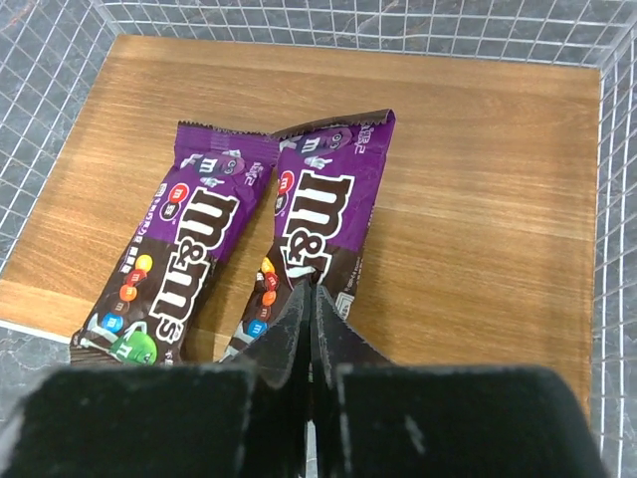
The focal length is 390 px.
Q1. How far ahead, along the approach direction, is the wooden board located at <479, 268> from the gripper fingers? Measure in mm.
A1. 21 mm in the pointing direction.

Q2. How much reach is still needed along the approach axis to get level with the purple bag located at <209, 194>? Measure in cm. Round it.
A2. Close to 6 cm.

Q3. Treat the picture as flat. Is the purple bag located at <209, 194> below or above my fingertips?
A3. The purple bag located at <209, 194> appears above the fingertips in the picture.

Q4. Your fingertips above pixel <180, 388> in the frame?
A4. Yes.

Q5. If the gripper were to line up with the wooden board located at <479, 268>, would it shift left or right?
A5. From what I can see, right.

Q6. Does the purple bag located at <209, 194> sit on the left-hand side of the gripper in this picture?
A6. Yes.

